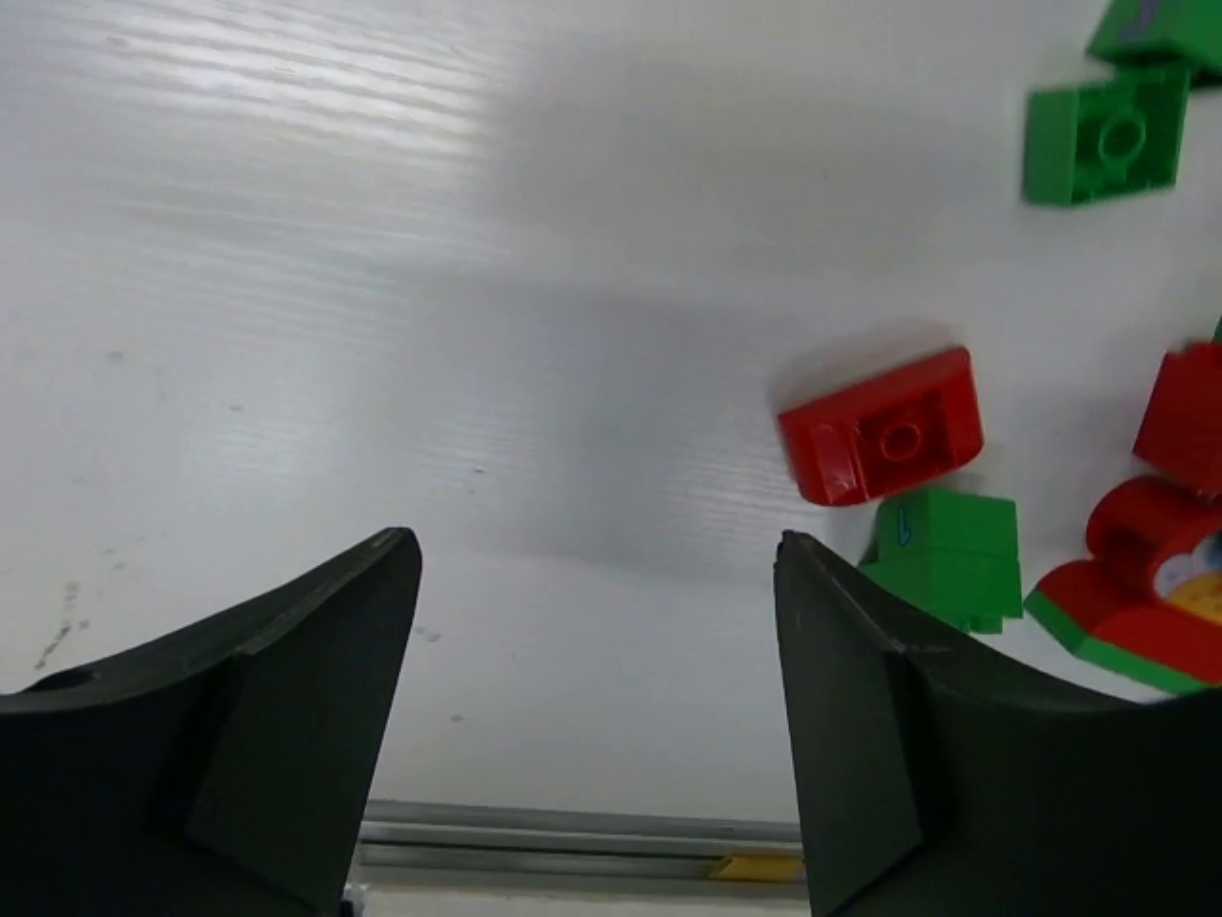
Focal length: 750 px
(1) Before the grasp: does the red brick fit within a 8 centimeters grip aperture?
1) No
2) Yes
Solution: 2
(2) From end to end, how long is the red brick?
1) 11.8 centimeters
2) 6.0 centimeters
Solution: 2
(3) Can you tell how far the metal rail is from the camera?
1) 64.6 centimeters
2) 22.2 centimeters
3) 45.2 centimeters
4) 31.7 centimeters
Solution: 4
